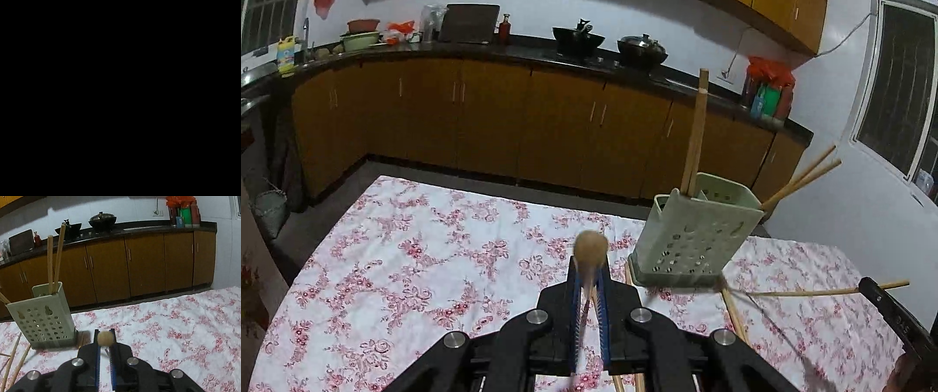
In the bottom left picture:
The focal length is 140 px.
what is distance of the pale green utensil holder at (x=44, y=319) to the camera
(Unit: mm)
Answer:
Depth: 265 mm.
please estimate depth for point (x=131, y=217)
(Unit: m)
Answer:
Approximately 1.72 m.
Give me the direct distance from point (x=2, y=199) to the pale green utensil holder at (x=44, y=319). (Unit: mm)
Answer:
1885 mm
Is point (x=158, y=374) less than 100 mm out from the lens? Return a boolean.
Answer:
True
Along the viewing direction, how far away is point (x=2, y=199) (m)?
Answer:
1.01 m.
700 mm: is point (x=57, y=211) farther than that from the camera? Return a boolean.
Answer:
True
